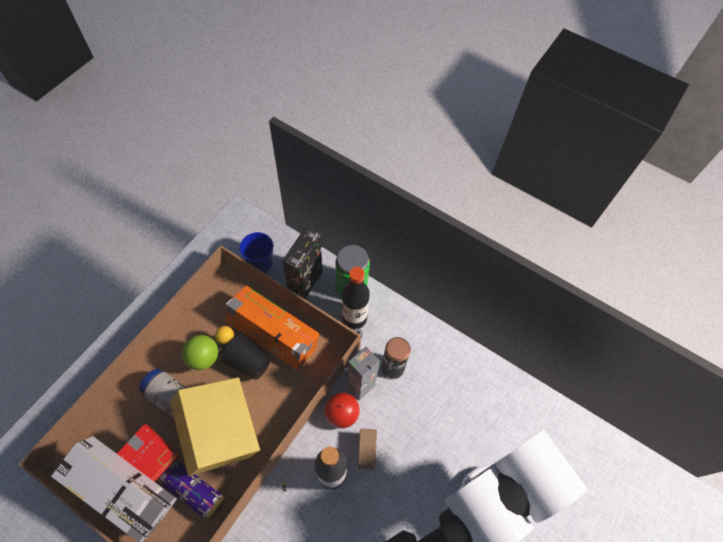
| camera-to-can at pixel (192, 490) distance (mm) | 1102 |
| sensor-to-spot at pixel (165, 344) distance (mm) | 1293 |
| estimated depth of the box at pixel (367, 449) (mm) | 1155 |
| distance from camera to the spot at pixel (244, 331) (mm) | 1281 |
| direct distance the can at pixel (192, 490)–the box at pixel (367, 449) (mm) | 353 |
